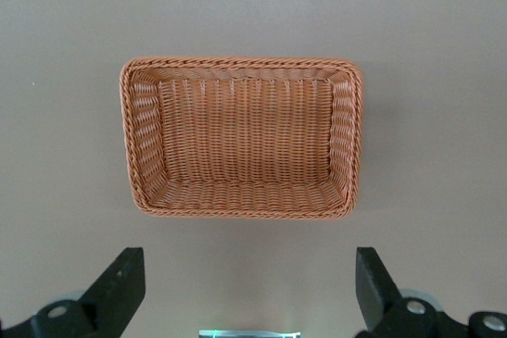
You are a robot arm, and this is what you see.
In the photo, the empty brown basket at pixel (241, 137) is found to the left of the gripper.
In the pointing direction, the distance still to close between the jaws and the empty brown basket at pixel (241, 137) is 0.414 metres.
